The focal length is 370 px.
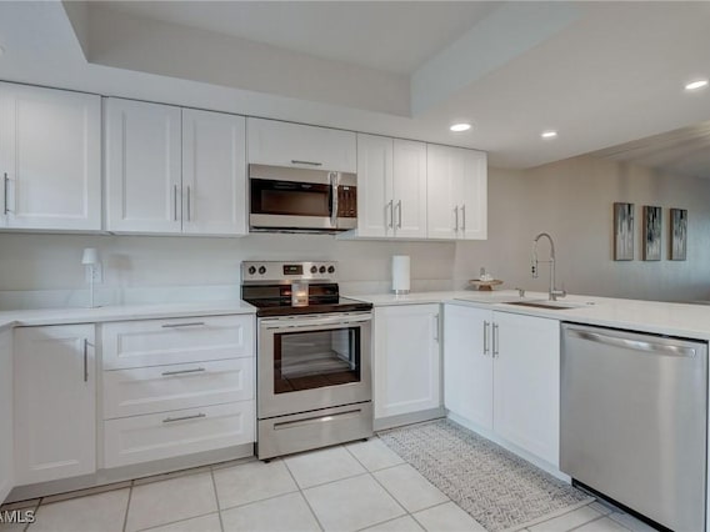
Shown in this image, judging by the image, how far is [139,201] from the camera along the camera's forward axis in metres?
2.23

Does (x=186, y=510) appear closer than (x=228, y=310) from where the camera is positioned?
Yes

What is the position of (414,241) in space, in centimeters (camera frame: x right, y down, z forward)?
(55, -23, 349)

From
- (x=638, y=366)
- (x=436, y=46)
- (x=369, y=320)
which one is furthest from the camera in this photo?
(x=369, y=320)

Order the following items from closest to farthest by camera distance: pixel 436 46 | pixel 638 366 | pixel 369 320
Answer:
pixel 638 366
pixel 436 46
pixel 369 320

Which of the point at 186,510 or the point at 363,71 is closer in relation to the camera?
the point at 186,510

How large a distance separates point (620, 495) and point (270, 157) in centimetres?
267

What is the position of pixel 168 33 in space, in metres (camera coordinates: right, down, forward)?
(-0.97, -1.20, 1.92)

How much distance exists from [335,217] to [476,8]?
1.47 metres

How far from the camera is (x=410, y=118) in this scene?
2538 mm

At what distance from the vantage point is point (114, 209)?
7.10ft

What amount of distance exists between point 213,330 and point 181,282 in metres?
0.61

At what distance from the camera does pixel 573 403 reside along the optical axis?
1.97 m

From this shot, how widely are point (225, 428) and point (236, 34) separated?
2.25 m

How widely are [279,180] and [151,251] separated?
3.28 ft

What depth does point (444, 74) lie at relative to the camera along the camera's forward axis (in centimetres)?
220

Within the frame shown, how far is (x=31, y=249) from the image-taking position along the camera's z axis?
2.26 meters

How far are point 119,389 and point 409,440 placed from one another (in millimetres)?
1825

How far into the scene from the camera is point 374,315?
2.63 meters

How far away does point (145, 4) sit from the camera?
1.77 metres

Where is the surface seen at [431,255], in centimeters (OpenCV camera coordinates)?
(73, -10, 359)

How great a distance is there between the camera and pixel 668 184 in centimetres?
552
